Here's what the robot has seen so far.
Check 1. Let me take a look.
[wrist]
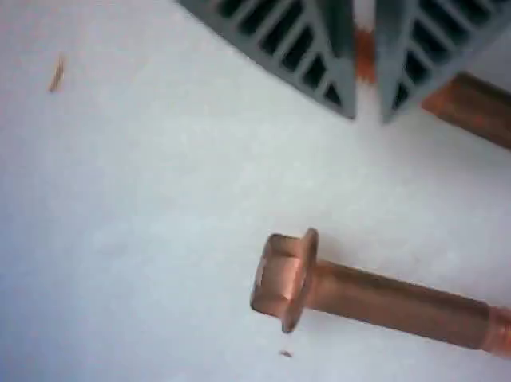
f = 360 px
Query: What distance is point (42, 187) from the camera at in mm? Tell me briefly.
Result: About 176 millimeters.
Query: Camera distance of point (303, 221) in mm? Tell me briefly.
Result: Roughly 170 millimeters.
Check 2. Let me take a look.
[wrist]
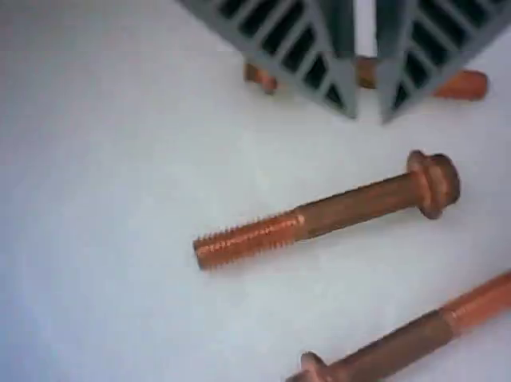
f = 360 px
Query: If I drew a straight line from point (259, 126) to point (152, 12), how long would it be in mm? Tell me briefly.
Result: roughly 85 millimeters
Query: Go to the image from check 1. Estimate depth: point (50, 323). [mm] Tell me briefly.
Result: I'd say 159 millimeters.
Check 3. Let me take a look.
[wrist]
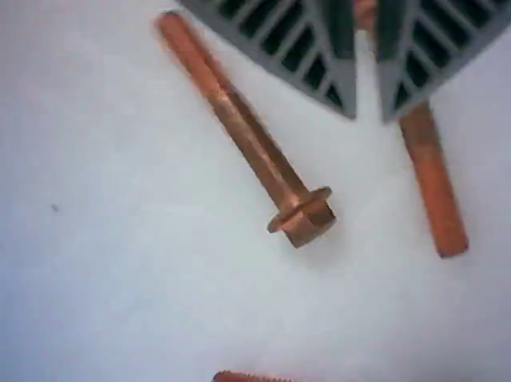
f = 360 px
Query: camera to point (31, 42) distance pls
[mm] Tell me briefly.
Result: I'd estimate 221 millimeters.
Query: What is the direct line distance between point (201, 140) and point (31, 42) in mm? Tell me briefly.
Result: Roughly 118 millimeters in a straight line.
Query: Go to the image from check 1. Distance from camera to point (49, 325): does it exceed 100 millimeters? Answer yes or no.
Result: Yes
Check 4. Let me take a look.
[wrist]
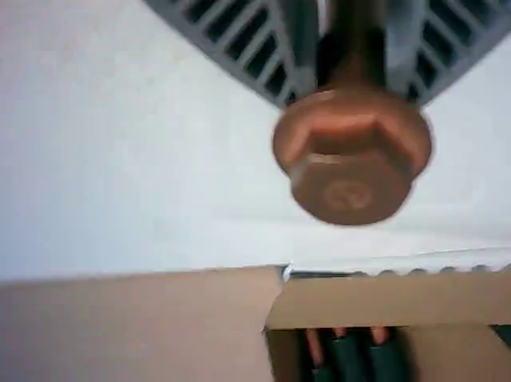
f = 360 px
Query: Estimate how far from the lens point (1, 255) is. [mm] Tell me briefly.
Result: Roughly 303 millimeters.
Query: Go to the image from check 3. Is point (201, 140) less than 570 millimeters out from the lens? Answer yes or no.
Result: Yes
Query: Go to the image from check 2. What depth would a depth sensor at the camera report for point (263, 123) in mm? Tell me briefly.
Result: About 206 millimeters from the camera.
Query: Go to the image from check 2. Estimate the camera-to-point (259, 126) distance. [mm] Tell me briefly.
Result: Maybe 206 millimeters.
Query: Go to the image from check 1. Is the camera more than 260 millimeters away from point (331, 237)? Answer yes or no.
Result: No
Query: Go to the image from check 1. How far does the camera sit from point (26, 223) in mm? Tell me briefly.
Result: Somewhere near 172 millimeters.
